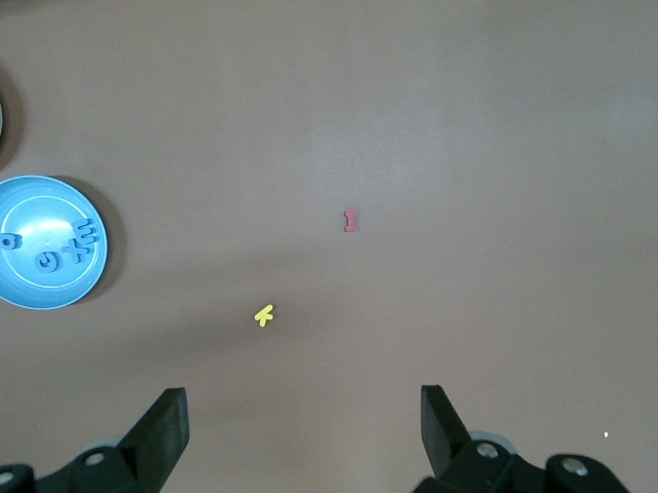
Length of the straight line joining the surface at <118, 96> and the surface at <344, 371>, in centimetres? 54.5
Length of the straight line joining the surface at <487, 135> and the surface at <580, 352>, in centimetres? 39.5
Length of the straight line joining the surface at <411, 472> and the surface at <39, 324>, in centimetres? 65.2
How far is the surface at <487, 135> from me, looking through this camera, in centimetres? 61.1
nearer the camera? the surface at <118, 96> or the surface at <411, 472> surface at <118, 96>
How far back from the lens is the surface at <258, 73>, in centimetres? 58.6
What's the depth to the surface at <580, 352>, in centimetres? 66.0
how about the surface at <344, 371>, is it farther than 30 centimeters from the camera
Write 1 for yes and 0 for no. 1
